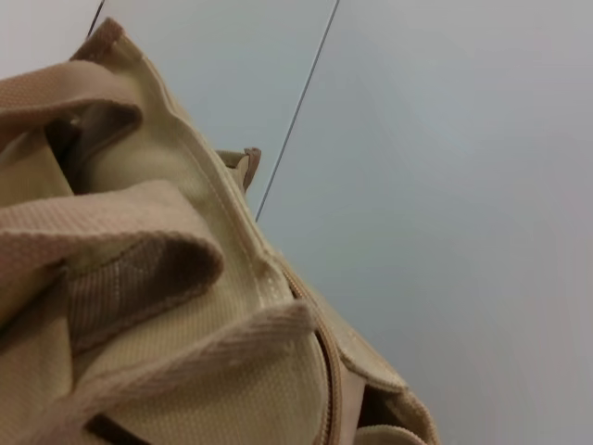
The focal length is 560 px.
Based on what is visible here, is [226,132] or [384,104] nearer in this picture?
[384,104]

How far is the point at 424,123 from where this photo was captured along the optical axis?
566 millimetres

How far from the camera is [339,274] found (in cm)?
57.2

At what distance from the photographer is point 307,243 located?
0.60 m

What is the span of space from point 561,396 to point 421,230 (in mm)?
184

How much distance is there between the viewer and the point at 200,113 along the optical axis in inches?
28.75

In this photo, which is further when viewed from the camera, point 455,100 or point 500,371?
point 455,100

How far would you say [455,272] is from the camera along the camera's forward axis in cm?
51.6

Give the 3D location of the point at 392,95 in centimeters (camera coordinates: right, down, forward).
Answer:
(9.4, -13.5, 59.2)

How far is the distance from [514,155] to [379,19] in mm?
225

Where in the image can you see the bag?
(168, 307)

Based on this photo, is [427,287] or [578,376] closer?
[578,376]

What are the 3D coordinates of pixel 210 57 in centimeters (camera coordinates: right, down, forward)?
(-12.2, -22.1, 74.6)

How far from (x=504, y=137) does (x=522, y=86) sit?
0.05m

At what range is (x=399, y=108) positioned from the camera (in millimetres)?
584

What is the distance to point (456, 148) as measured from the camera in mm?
543

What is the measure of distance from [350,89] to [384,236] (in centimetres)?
17.5

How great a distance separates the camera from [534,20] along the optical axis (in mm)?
535
